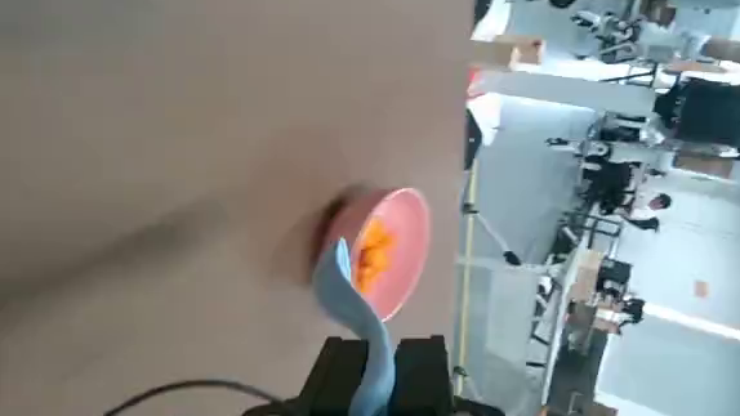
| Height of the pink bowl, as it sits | 2.2 inches |
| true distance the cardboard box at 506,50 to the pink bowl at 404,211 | 68.7 inches |
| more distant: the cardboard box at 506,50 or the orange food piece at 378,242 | the cardboard box |
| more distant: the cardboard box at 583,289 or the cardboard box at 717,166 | the cardboard box at 583,289 |
